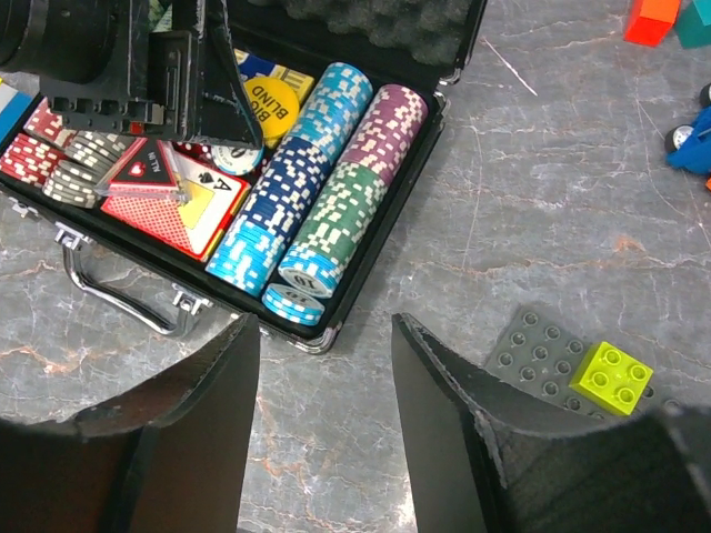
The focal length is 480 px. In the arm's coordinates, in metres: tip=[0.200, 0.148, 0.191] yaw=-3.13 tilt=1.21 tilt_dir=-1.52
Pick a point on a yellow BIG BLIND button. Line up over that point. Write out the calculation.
Yellow BIG BLIND button: at (271, 94)
Where the gripper would land: (355, 379)
Error right in the image ≈ -0.057 m
Error up in the image ≈ 0.203 m
Image right, in the arm's axes = (cos(yaw), sin(yaw)) = (cos(-3.13), sin(-3.13)) = (-1.000, -0.012)
Image up, in the arm's axes = (-sin(yaw), cos(yaw)) = (0.012, -1.000)
Move = error right × image right + error up × image up = -0.057 × (-1.000, -0.012) + 0.203 × (0.012, -1.000) = (0.059, -0.202) m
New position = tip + move = (0.200, 0.148) + (0.059, -0.202) = (0.259, -0.054) m
Length of the move = √(0.059² + (-0.202)²) = 0.210 m
Lined up before the move (within 0.02 m)? 0.210 ≥ 0.02, so no
